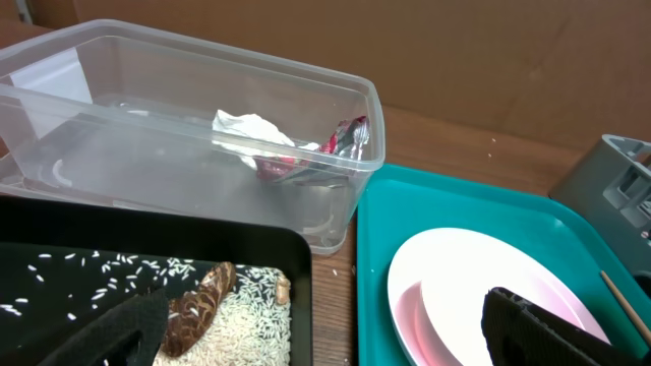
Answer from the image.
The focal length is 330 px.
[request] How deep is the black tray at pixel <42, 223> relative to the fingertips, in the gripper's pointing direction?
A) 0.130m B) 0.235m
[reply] A) 0.130m
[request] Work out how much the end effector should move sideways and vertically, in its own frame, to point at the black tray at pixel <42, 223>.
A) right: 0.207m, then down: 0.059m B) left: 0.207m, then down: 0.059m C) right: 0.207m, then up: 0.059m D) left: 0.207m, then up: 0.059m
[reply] B) left: 0.207m, then down: 0.059m
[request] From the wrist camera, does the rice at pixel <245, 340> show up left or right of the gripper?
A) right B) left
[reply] B) left
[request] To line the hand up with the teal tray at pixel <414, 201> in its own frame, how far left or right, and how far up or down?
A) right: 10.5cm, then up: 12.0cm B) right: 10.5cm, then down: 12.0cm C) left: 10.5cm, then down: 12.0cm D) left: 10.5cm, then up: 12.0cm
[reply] B) right: 10.5cm, then down: 12.0cm
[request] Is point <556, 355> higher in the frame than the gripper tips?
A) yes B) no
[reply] B) no
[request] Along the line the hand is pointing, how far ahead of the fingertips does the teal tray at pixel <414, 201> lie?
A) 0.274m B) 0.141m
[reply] A) 0.274m
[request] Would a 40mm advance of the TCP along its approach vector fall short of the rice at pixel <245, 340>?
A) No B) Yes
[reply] B) Yes
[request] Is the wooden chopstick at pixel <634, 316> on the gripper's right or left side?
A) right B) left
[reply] A) right
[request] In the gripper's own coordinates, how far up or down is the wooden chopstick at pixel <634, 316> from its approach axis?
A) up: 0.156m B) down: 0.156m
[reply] B) down: 0.156m
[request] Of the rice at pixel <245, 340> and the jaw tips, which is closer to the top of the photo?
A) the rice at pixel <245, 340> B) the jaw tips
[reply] B) the jaw tips
